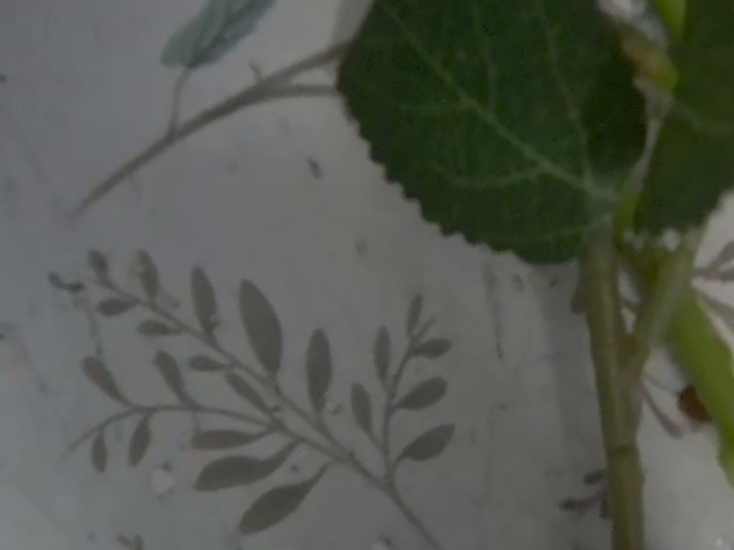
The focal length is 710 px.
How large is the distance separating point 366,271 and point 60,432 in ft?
0.16

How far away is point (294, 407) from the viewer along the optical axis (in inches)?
4.02

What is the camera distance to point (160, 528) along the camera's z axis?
0.11 m

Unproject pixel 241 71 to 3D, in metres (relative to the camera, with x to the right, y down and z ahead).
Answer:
(-0.014, -0.023, 0.098)

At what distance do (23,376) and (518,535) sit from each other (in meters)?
0.07

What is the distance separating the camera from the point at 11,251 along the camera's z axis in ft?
0.37

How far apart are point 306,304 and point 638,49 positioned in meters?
0.05

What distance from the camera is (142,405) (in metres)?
0.11

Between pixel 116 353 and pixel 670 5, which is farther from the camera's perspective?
pixel 116 353

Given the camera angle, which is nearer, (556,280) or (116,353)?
(556,280)

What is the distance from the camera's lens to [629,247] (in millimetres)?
83

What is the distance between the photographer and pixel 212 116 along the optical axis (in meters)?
0.10

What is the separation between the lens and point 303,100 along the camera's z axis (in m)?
0.10

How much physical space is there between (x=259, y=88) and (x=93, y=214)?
0.089 feet

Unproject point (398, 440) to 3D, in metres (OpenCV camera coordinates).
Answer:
(0.005, 0.021, 0.098)

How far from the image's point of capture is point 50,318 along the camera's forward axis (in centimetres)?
11.2

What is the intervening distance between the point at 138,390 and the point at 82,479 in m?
0.01

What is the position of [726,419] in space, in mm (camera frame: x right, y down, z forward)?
(44, 17, 80)

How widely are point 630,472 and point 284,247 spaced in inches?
2.05

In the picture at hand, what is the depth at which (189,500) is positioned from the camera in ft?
0.36
